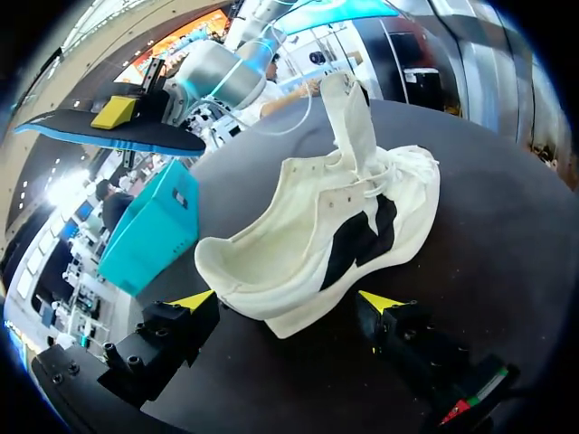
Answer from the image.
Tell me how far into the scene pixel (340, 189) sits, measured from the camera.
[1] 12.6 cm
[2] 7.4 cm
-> 1
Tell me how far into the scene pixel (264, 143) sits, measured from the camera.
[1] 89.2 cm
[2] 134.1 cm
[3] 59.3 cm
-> 3
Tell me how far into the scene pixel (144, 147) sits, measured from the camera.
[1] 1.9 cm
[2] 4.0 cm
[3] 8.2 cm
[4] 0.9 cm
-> 3
